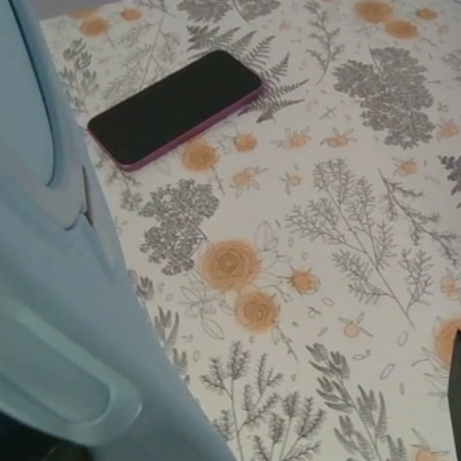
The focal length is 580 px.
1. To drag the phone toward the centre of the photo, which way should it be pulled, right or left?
Right.
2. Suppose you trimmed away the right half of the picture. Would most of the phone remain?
Yes.
